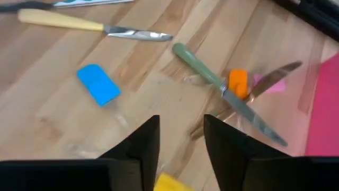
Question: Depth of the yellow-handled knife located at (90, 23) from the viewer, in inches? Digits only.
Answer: 9.9

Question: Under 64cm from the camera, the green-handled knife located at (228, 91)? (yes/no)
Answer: Yes.

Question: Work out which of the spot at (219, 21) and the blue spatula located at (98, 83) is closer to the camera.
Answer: blue spatula located at (98, 83)

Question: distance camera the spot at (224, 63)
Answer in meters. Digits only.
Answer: 0.290

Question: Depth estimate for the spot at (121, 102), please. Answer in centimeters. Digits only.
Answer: 23.5

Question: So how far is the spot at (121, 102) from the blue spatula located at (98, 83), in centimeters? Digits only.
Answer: 3.9

